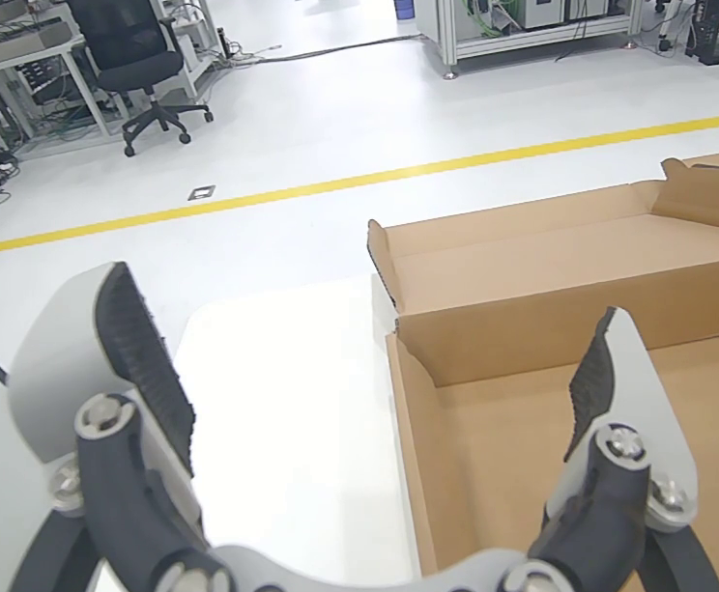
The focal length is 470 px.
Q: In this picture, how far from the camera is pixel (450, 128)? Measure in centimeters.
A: Approx. 236 cm.
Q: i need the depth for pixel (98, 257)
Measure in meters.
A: Approx. 2.01 m.
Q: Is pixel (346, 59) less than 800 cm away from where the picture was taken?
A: Yep.
